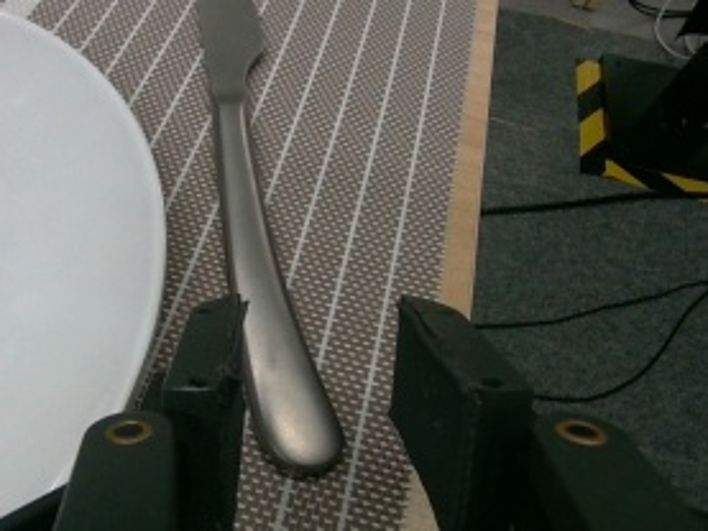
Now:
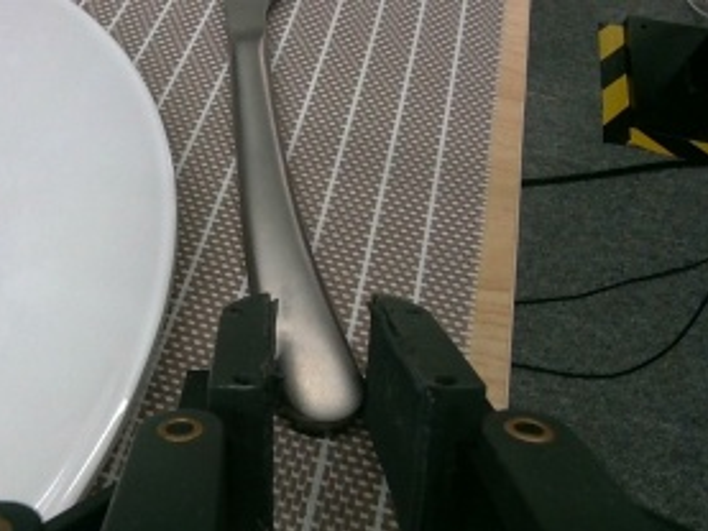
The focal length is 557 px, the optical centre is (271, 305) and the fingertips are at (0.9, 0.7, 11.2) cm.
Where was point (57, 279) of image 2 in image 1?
[55, 300]
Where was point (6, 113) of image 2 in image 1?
[10, 149]
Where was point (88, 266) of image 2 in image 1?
[84, 289]
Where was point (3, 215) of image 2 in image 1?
[6, 240]
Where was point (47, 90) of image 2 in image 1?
[48, 130]
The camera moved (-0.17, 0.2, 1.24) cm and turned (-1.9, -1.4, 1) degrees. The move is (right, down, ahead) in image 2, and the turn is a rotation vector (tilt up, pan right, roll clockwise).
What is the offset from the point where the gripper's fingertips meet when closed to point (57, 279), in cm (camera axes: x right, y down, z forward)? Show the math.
In image 1: (55, 300)
Lens distortion: small, but the point shifts too little to triangulate reliably
Estimated depth ≈ 11.8 cm
Right of the camera = (x − centre x) × depth ÷ focal length = (57 − 271) × 11.8 ÷ 557 = -4.5 cm
Down from the camera = (y − centre y) × depth ÷ focal length = (279 − 305) × 11.8 ÷ 557 = -0.6 cm
From the fingertips = (right, down, depth) − fingertips = (-4.5, -0.6, 11.8) − (0.9, 0.7, 11.2) = (-5.4, -1.3, 0.6) cm
If I closed now, would that point be between the fingertips? no
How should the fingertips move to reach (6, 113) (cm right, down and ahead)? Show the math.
In image 1: (10, 149)
Lens distortion: small
Corrected for the turn = (10, 149) rotated by (1.9, 1.4, -1) degrees = (21, 135)
Parallax in y = 135 − 113 = 22 px
Pixels from centre = 135 − 305 = -170 px
Depth = (focal length × move down − pixels from centre × move ahead) ÷ parallax = (557 × 0.2 − (-170) × 1.24) ÷ 22 = (111.4 − (-210.8)) ÷ 22 = 322.2 ÷ 22 = 14.6 cm
Right of the camera = (x − centre x) × depth ÷ focal length = (6 − 271) × 14.6 ÷ 557 = -6.9 cm
Down from the camera = (y − centre y) × depth ÷ focal length = (113 − 305) × 14.6 ÷ 557 = -5.0 cm
From the fingertips = (right, down, depth) − fingertips = (-6.9, -5.0, 14.6) − (0.9, 0.7, 11.2) = (-7.8, -5.7, 3.4) cm
If I closed now, would that point be between the fingertips? no
